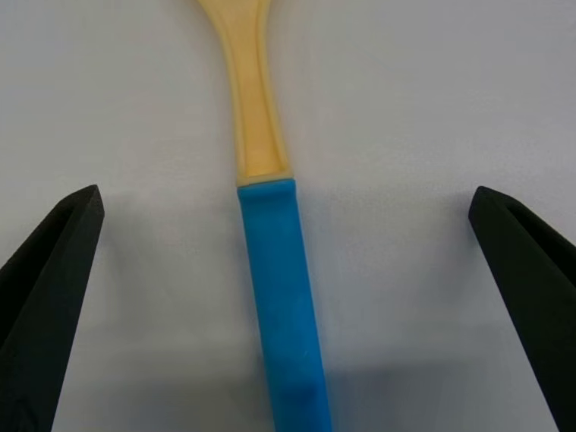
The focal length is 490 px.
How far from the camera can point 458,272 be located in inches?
5.42

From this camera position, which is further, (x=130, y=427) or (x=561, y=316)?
(x=130, y=427)

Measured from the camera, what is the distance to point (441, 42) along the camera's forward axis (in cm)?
14.2

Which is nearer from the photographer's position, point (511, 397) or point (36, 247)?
point (36, 247)

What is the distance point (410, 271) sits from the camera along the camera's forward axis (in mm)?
137

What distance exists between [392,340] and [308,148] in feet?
0.191

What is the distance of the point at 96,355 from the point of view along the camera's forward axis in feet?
0.440

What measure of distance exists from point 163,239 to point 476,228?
8.3cm

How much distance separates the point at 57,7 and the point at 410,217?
120 millimetres

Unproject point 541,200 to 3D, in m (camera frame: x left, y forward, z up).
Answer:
(-0.070, 0.140, 0.004)

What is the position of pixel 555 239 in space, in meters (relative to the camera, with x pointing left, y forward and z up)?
(-0.052, 0.099, -0.005)

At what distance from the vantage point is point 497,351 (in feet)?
0.447

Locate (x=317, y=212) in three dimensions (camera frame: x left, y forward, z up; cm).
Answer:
(-0.8, 13.8, 0.1)

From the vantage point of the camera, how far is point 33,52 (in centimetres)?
14.0

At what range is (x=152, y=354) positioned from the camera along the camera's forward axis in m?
0.134

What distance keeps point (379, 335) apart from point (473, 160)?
0.055 m

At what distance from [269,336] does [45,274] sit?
0.059 meters

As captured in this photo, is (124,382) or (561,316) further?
(124,382)

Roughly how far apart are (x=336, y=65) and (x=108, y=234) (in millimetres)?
81

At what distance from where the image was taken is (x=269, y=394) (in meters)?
0.126

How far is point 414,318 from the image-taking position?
0.448 feet
